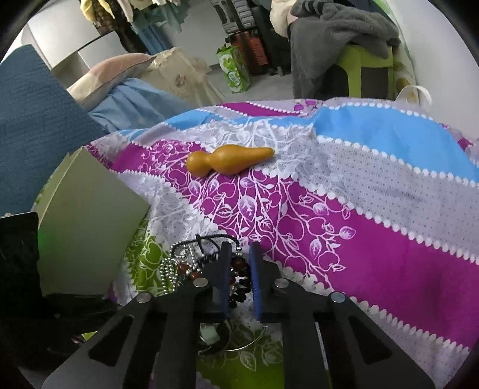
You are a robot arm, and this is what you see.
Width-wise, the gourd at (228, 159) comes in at 2.9cm.
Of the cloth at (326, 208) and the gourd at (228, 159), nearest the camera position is the cloth.
